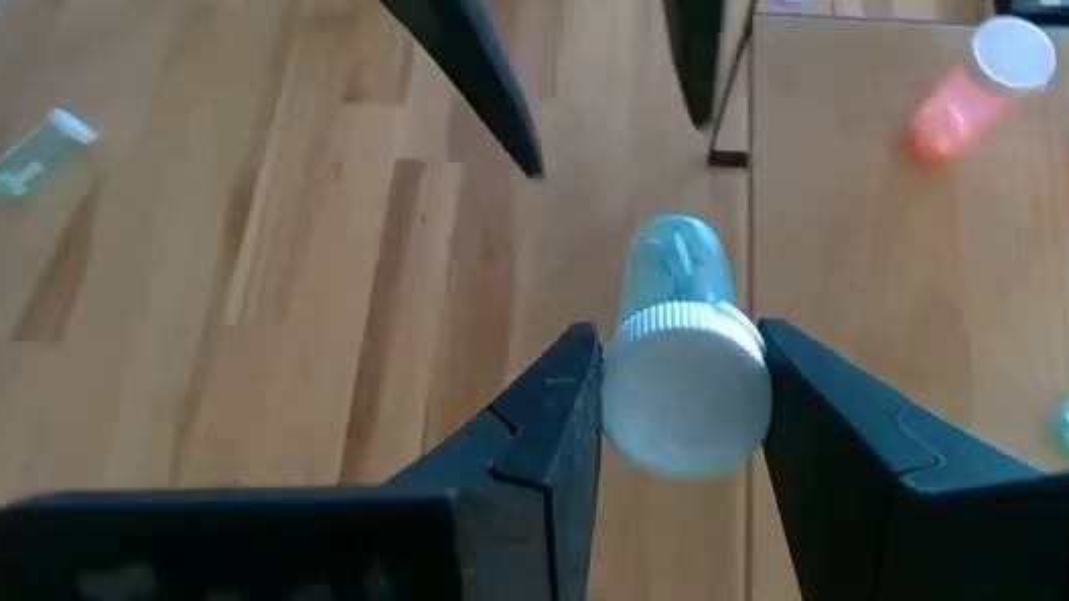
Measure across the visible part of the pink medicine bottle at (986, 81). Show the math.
Real size ≈ 6.6 cm
Opposite edges: (913, 155), (1040, 28)
Apparent size = √((1040 − 913)² + (155 − 28)²) = 180 px
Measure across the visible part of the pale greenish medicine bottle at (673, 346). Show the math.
Real size ≈ 2.3 cm
Opposite edges: (607, 346), (763, 346)
Apparent size = 763 − 607 = 156 px
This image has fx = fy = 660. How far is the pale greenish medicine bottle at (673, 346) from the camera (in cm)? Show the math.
Distance from the camera = focal length × real size / apparent size = 660 × 2.3 / 156 = 9.7 cm
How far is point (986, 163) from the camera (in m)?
0.27
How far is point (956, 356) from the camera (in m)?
0.24
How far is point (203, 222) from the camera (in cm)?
41.5
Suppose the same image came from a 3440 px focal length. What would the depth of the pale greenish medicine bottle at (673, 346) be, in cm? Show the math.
Distance from the camera = focal length × real size / apparent size = 3440 × 2.3 / 156 = 50.7 cm
